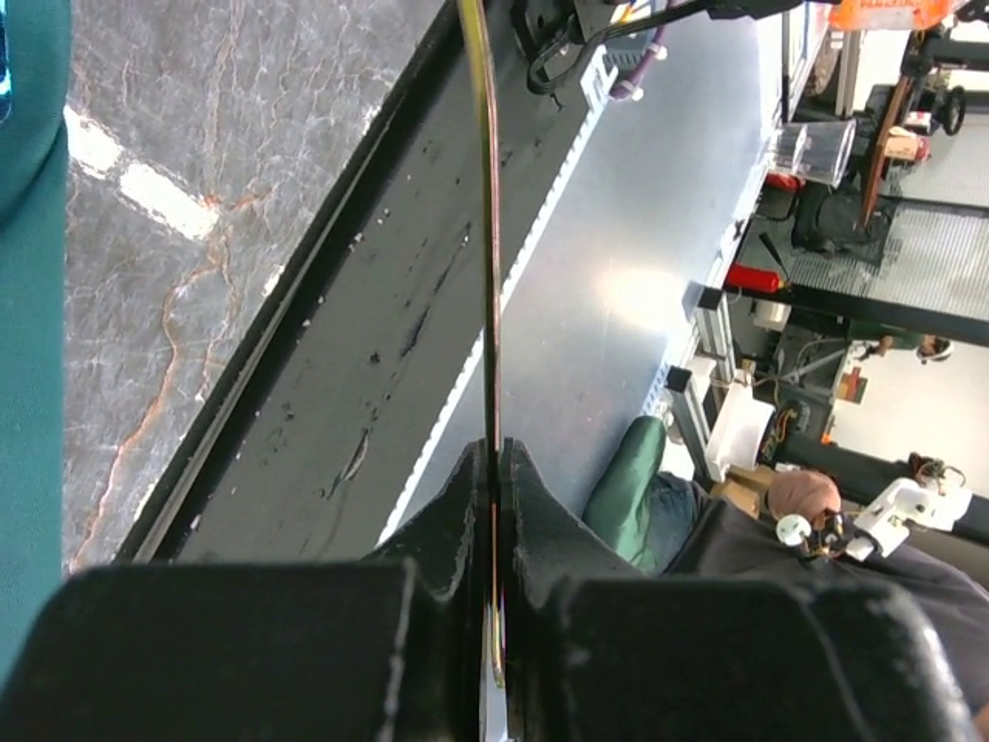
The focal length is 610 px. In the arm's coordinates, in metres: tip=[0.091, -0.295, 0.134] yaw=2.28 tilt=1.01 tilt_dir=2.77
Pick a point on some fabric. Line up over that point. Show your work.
Fabric: at (33, 135)
Where the gripper would land: (202, 332)
Offset right in the picture ~ -0.036 m
Offset up in the picture ~ 0.070 m
Picture right, in the arm's axes = (cos(yaw), sin(yaw)) = (cos(2.28), sin(2.28)) = (-0.651, 0.759)
Picture up, in the arm's axes = (-sin(yaw), cos(yaw)) = (-0.759, -0.651)
Move = offset right * picture right + offset up * picture up = -0.036 * (-0.651, 0.759) + 0.070 * (-0.759, -0.651) = (-0.030, -0.073) m
New position = tip + move = (0.091, -0.295) + (-0.030, -0.073) = (0.061, -0.368) m
Length of the move = sqrt((-0.030)**2 + (-0.073)**2) = 0.079 m
Lined up before the move (within 0.02 m)? 0.079 >= 0.02, so no
